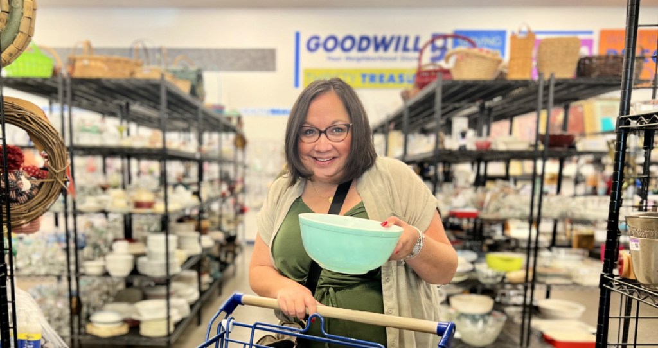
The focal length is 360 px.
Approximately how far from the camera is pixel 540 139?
2.94 metres

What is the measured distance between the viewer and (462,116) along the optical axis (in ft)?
14.9

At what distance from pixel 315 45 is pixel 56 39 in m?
4.46

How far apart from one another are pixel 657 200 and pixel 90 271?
3.62 meters

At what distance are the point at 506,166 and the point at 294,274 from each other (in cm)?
357

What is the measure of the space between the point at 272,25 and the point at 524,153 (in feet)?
16.4

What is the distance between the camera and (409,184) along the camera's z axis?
3.66 ft

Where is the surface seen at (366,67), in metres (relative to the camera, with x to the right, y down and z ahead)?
(0.67, -1.89, 6.38)

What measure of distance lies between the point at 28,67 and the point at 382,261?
10.1 ft

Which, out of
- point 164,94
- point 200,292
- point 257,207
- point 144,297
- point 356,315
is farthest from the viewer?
point 257,207

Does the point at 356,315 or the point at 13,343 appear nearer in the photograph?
the point at 356,315

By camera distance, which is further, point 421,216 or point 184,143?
point 184,143

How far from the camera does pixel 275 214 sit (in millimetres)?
1196

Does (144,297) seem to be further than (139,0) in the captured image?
No

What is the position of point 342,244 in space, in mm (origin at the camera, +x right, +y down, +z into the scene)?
(30, 160, 808)

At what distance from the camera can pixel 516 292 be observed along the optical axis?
3.68 meters

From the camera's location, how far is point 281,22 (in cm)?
632

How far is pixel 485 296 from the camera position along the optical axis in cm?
290

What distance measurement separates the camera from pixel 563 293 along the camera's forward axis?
171 inches

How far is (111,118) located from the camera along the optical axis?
18.9ft

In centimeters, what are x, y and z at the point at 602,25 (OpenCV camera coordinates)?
(466, -253, 610)

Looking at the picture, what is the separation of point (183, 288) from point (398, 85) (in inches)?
190

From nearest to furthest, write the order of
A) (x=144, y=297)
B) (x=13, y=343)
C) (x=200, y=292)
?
1. (x=13, y=343)
2. (x=144, y=297)
3. (x=200, y=292)
